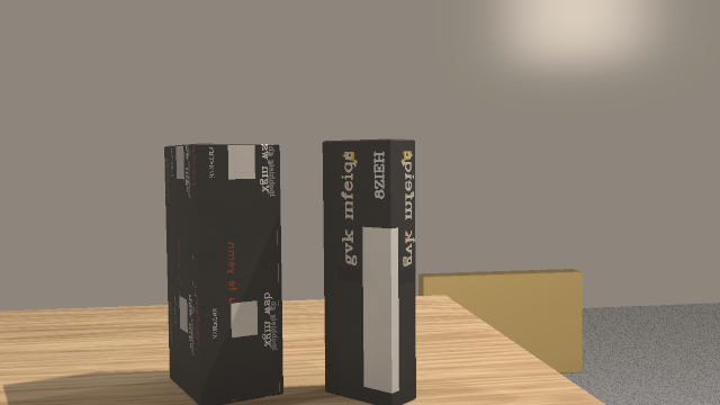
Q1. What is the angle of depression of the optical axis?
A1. around 3°

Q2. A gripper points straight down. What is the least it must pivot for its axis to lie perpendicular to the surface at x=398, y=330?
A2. around 90°

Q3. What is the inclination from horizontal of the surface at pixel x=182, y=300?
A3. around 90°

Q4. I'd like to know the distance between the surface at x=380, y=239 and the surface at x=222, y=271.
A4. around 0.09 m

